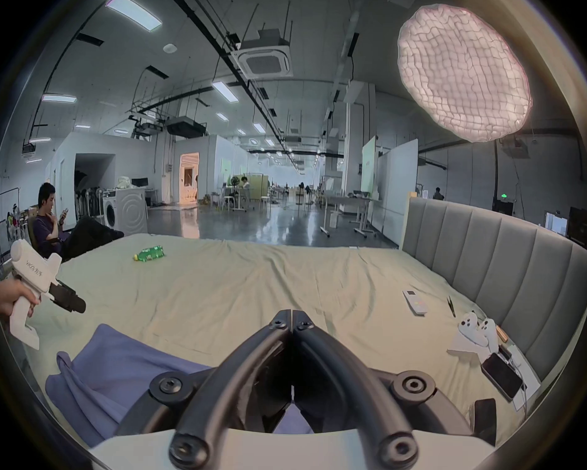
1. If I drew a straight line from the surface at (270, 138) to the surface at (409, 347), how long would it be?
8.37 m.
2. Is the surface at (298, 342) more than 0.2 m from where the picture was taken? Write 1 for yes and 0 for no.
0
3. What's the camera depth reading for the surface at (270, 138)?
7.16 m.
